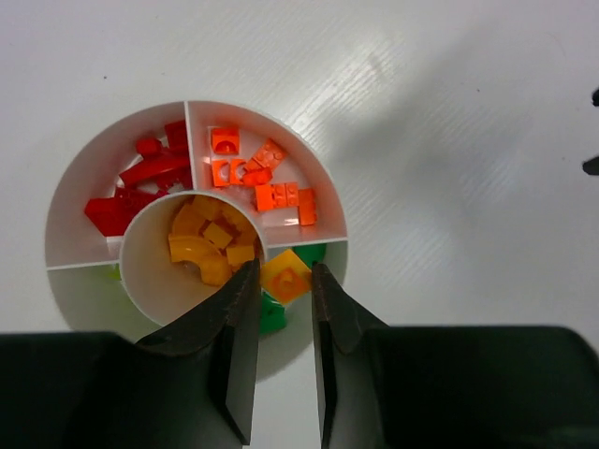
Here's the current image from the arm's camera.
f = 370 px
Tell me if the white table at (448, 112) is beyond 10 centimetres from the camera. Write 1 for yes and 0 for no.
1
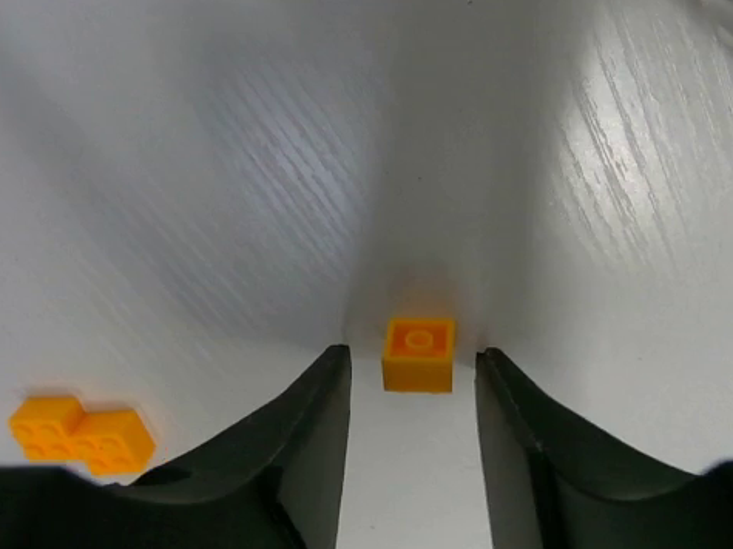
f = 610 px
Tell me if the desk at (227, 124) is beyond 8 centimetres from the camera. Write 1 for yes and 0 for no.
1
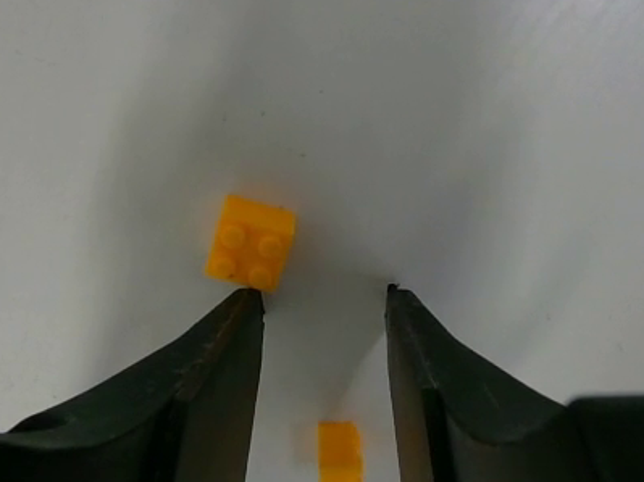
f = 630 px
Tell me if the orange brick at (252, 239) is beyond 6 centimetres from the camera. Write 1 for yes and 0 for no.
1
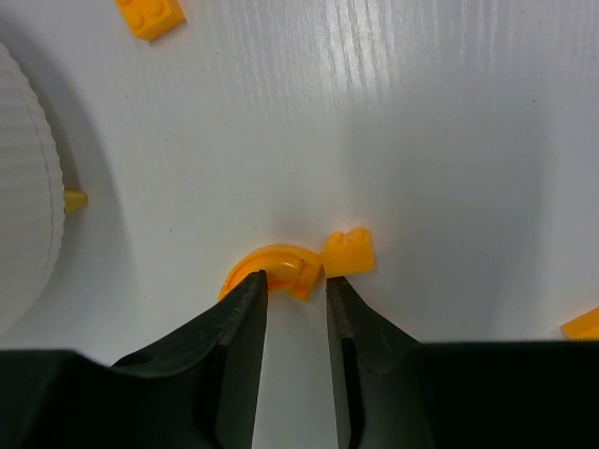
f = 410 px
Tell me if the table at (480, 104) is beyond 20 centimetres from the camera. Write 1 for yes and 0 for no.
0
